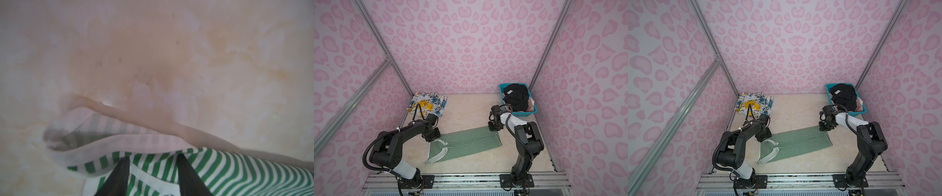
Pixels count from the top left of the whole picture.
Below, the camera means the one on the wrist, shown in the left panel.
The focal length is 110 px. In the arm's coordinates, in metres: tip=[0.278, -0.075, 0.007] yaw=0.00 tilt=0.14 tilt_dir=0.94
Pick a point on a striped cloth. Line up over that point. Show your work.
Striped cloth: at (237, 176)
Going straight down, the gripper lands at: (152, 161)
Offset right in the image ≈ 0.078 m
Offset up in the image ≈ -0.017 m
Image right, in the arm's axes = (cos(yaw), sin(yaw)) = (cos(0.00), sin(0.00)) = (1.000, 0.000)
Image up, in the arm's axes = (-sin(yaw), cos(yaw)) = (0.000, 1.000)
Move = offset right × image right + offset up × image up = 0.078 × (1.000, 0.000) + (-0.017) × (0.000, 1.000) = (0.078, -0.017) m
Goal = tip + move = (0.278, -0.075) + (0.078, -0.017) = (0.356, -0.092) m
Distance to move = √(0.078² + (-0.017)²) = 0.080 m
Already lined up (within 0.02 m)? 0.080 ≥ 0.02, so no
